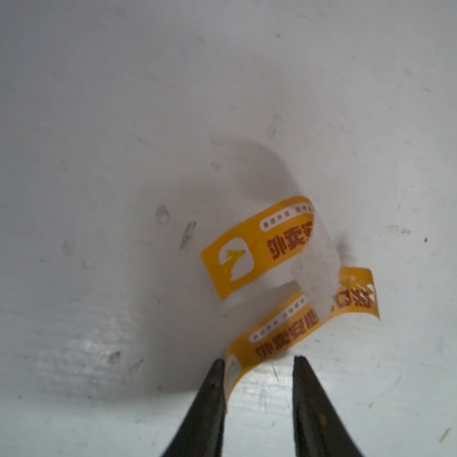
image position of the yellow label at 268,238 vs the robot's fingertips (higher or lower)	higher
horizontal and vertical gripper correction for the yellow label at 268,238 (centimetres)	0.4 to the right, 4.2 up
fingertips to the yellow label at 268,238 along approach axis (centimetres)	1.8
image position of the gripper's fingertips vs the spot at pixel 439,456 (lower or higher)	higher
